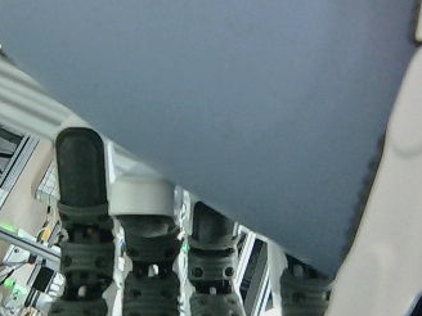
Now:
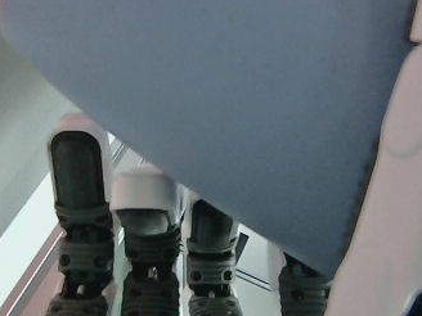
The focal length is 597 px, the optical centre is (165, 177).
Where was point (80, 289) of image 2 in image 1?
moved
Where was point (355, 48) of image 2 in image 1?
moved
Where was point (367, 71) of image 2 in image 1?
moved
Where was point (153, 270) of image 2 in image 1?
moved
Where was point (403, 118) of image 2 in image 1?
moved
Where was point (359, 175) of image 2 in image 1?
moved
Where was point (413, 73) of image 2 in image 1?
moved
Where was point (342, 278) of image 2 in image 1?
on the gripper
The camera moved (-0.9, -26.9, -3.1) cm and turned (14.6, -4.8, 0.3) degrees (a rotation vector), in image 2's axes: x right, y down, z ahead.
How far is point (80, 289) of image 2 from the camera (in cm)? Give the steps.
Same point in image 1: it moved, so can't triangulate
Depth ≈ 17.7 cm
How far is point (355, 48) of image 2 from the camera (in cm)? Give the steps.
Same point in image 1: it moved, so can't triangulate
Depth ≈ 9.8 cm
